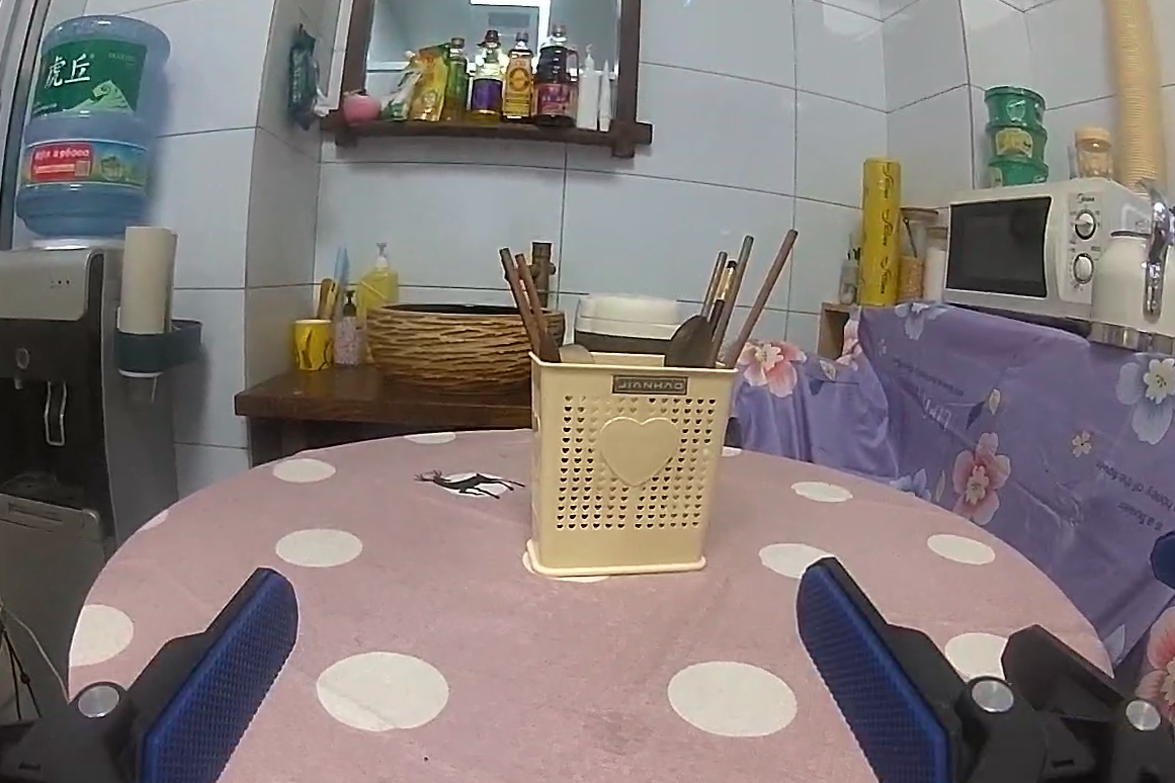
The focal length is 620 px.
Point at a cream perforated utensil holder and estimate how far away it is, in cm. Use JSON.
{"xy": [634, 466], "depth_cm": 42.2}
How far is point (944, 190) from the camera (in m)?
1.196
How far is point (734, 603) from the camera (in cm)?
39.5
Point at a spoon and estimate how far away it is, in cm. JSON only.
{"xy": [688, 340], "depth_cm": 45.6}
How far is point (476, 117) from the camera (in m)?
1.285
